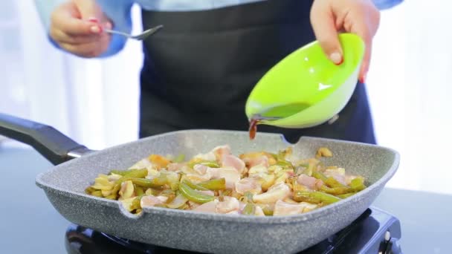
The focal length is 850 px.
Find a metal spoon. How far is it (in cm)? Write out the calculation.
Pixel: (137, 36)
Endpoints: (104, 30), (163, 26)
Size in pixels = √((163 − 104)² + (30 − 26)²) = 59 px
Physical size ≈ 6.1 cm
Distance = focal length × physical size / size in pixels = 850 × 6.1 / 59 = 87.9 cm
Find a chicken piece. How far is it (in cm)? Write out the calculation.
Pixel: (291, 208)
Endpoints: (273, 210), (316, 206)
Size in pixels = √((316 − 273)² + (210 − 206)²) = 43 px
Physical size ≈ 3.3 cm
Distance = focal length × physical size / size in pixels = 850 × 3.3 / 43 = 65.2 cm
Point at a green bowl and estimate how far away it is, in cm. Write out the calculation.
Pixel: (308, 85)
Endpoints: (248, 118), (363, 54)
Size in pixels = √((363 − 248)² + (118 − 54)²) = 132 px
Physical size ≈ 12.7 cm
Distance = focal length × physical size / size in pixels = 850 × 12.7 / 132 = 81.8 cm
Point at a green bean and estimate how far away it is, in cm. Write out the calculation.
Pixel: (315, 197)
Endpoints: (294, 194), (340, 199)
Size in pixels = √((340 − 294)² + (199 − 194)²) = 46 px
Physical size ≈ 3.8 cm
Distance = focal length × physical size / size in pixels = 850 × 3.8 / 46 = 70.2 cm
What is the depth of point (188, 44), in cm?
102.1
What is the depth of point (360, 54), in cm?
76.7
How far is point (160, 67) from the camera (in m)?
1.054
